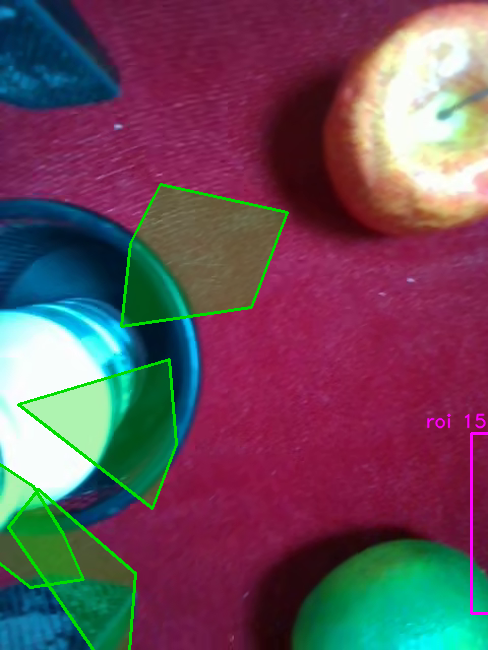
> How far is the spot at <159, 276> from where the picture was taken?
It's 19.3 centimetres away.
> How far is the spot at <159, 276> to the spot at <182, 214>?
It comes to 7.3 centimetres.
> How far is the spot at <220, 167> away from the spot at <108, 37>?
I'd say 6.8 centimetres.
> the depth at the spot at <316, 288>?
The depth is 26.3 centimetres.
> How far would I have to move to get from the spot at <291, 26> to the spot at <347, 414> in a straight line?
Around 16.3 centimetres.
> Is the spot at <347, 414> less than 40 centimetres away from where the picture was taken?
Yes.
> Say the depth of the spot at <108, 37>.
Its depth is about 25.3 centimetres.
